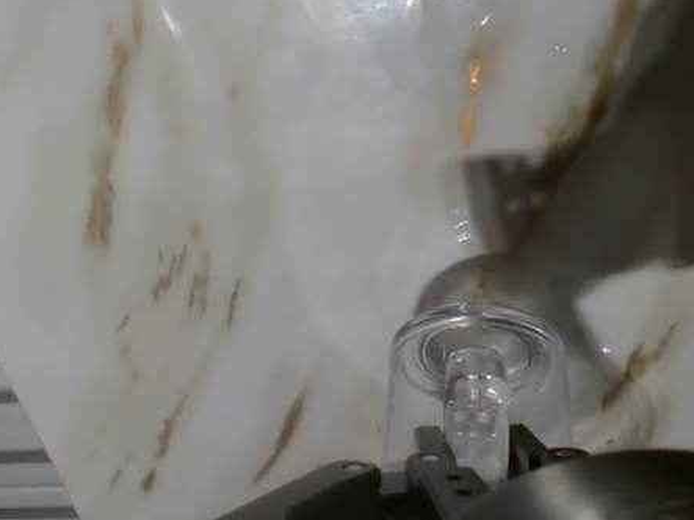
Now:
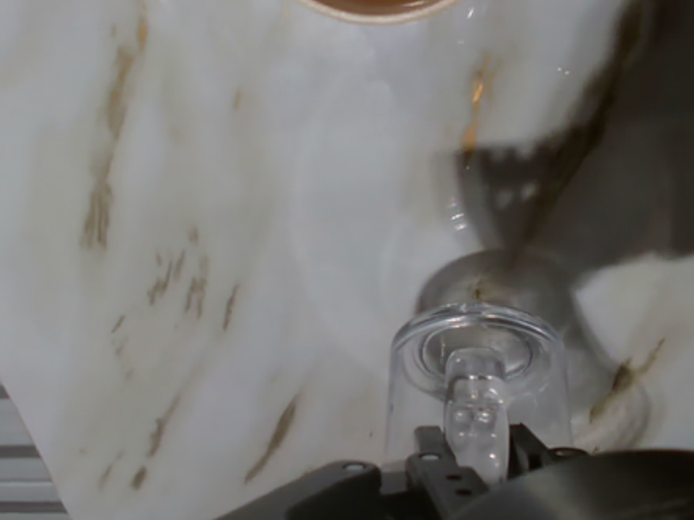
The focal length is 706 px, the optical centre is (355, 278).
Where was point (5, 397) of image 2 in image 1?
[14, 400]
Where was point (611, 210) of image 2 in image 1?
[616, 193]
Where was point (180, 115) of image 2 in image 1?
[178, 109]
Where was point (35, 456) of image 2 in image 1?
[45, 461]
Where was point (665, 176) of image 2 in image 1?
[670, 156]
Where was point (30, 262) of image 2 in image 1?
[35, 263]
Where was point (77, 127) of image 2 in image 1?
[77, 125]
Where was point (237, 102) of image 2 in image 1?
[233, 94]
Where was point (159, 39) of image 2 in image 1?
[154, 34]
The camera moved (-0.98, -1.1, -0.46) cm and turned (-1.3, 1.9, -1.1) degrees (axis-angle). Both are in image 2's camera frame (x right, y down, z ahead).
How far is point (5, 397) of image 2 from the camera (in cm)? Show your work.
In image 1: (14, 400)
Lens distortion: small
Corrected for the turn = (14, 400) rotated by (1.3, -1.9, 1.1) degrees = (-16, 379)
Disparity in x = -16 - 5 = -21 px
Pixels from centre = -16 - 355 = -371 px
Depth = (focal length · move right - pixels from centre · move ahead) / disparity = (706 · (-0.98) - (-371) · (-0.46)) / (-21) = (-691.88 - 170.66) / (-21) = -862.54 / (-21) = 41.1 cm
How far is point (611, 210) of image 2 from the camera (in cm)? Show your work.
In image 1: (616, 193)
Lens distortion: small
Corrected for the turn = (616, 193) rotated by (1.3, -1.9, 1.1) degrees = (592, 183)
Disparity in y = 183 - 210 = -27 px
Pixels from centre = 183 - 278 = -95 px
Depth = (focal length · move down - pixels from centre · move ahead) / disparity = (706 · (-1.1) - (-95) · (-0.46)) / (-27) = (-776.6 - 43.7) / (-27) = -820.3 / (-27) = 30.4 cm
